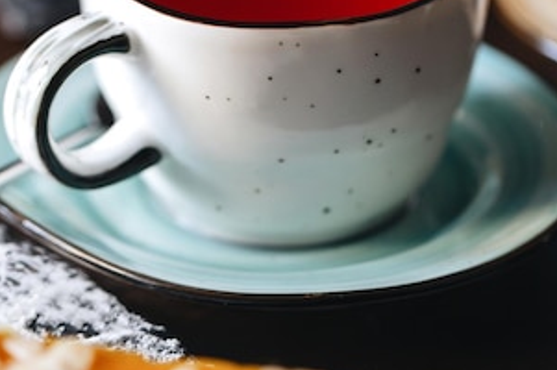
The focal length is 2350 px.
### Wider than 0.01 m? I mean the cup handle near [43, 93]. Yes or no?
yes

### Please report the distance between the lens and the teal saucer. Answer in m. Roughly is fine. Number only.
0.52

